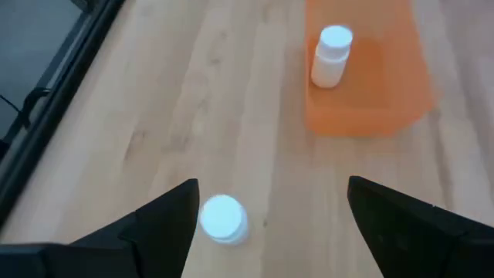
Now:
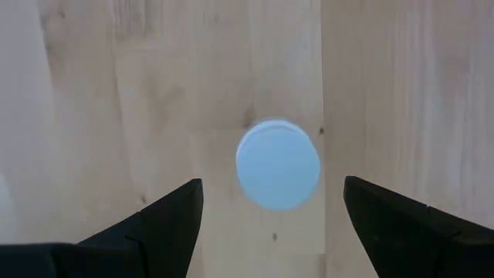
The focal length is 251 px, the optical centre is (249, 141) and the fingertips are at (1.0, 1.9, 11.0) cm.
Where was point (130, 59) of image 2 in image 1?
[168, 160]
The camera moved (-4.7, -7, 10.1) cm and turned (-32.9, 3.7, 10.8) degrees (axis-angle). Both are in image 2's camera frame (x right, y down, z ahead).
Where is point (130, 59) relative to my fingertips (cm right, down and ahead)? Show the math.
Match in image 1: (168, 160)
Lens distortion: small
Corrected for the turn = (168, 160) rotated by (32.9, -3.7, -10.8) degrees = (129, 24)
Shift in y = 24 - 59 = -35 px
Pixels from centre = 24 - 141 = -117 px
Depth = (focal length × move down - pixels from centre × move ahead) / shift = (251 × (-7) - (-117) × 10.1) / (-35) = (-1757 - (-1181.7)) / (-35) = -575.3 / (-35) = 16.4 cm
Right of the camera = (x - centre x) × depth / focal length = (130 - 249) × 16.4 / 251 = -7.8 cm
Down from the camera = (y - centre y) × depth / focal length = (59 - 141) × 16.4 / 251 = -5.4 cm
From the fingertips = (right, down, depth) - fingertips = (-7.8, -5.4, 16.4) - (1.0, 1.9, 11.0) = (-8.8, -7.3, 5.4) cm
Would closing now pinch that exact spot? no
